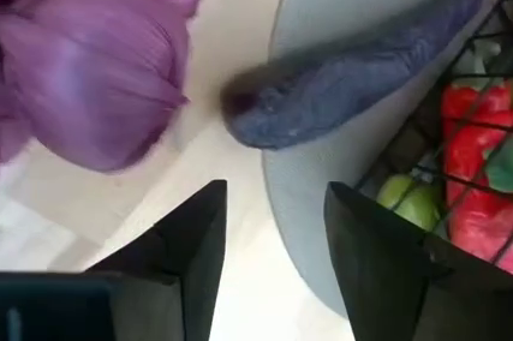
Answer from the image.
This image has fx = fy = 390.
Input: Looking at a transparency of this image from the side where it reads correctly, is the red pepper seen at (459, 96) to the right or left?
Options: left | right
Output: right
Input: To get farther from the red pepper seen at (459, 96), which way should the gripper slide sideways in the camera's view, left or right?
Options: right | left
Output: left
